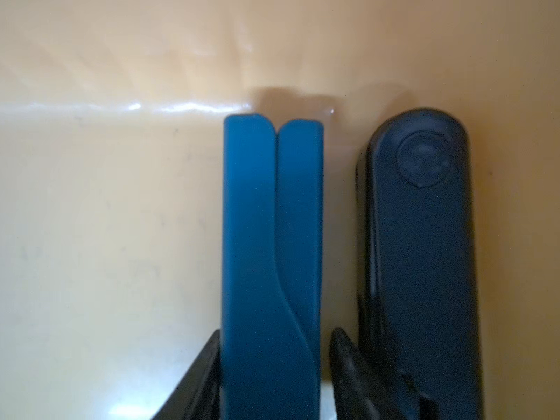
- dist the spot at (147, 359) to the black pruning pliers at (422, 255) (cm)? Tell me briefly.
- Around 11.0 cm.
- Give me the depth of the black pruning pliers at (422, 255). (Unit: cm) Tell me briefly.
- 7.1 cm from the camera.
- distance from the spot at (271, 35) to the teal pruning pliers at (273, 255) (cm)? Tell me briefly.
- 6.1 cm
